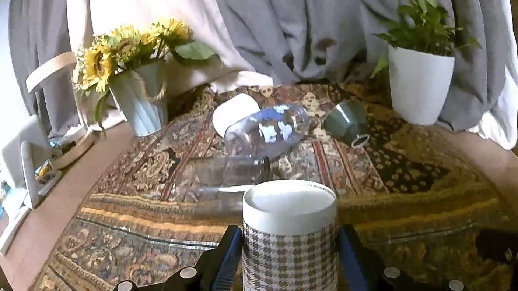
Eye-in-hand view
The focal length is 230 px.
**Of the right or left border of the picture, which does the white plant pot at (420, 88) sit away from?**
left

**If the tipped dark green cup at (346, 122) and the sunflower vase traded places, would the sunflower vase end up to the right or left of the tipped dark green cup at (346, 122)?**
right

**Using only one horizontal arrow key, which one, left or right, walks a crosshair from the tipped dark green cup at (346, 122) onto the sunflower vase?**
left

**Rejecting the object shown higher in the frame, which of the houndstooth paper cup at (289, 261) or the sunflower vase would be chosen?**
the houndstooth paper cup

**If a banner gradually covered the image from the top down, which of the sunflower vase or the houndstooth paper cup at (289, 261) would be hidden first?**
the sunflower vase

